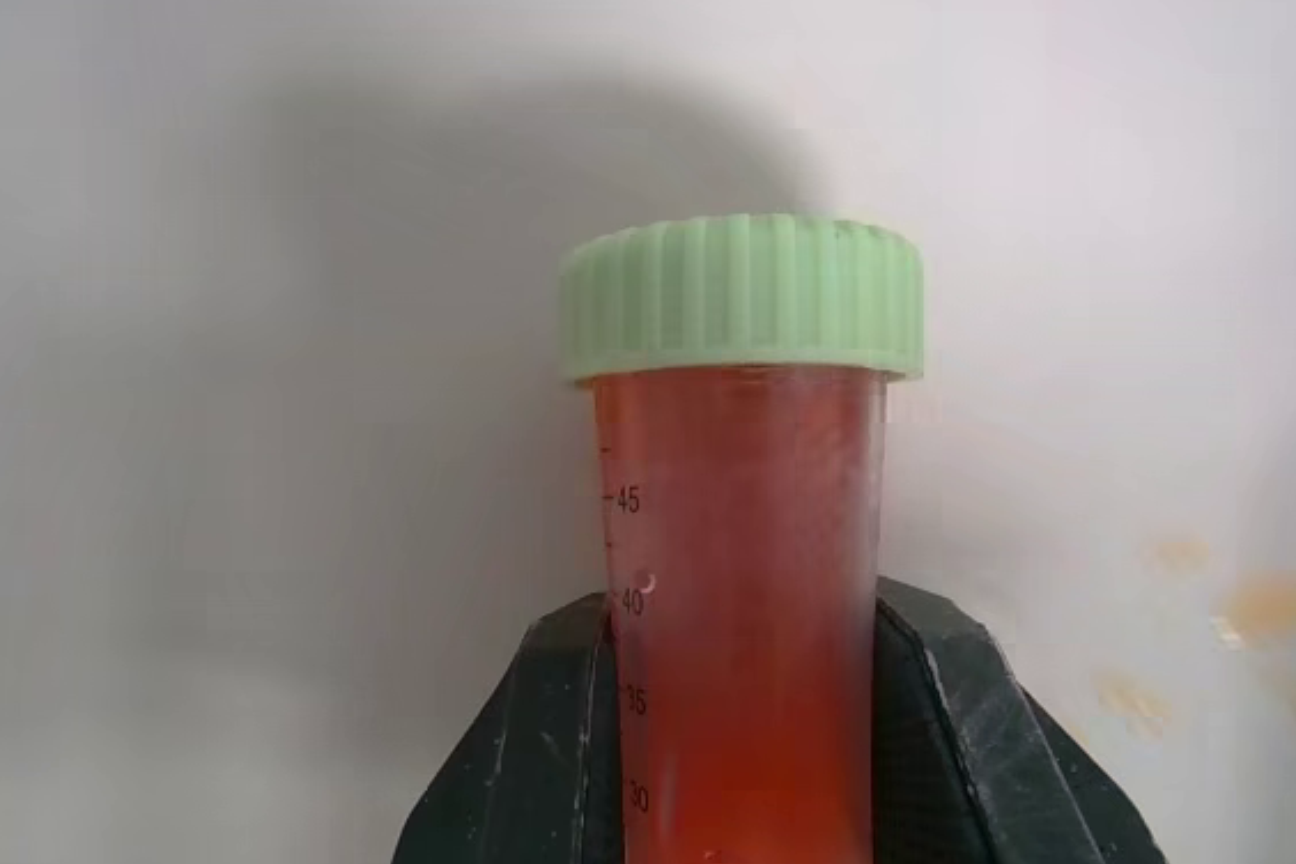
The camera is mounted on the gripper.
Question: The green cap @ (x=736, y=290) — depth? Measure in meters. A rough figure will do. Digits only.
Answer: 0.07

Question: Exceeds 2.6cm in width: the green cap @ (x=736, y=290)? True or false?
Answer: false

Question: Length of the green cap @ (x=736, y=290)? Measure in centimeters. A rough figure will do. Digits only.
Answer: 3

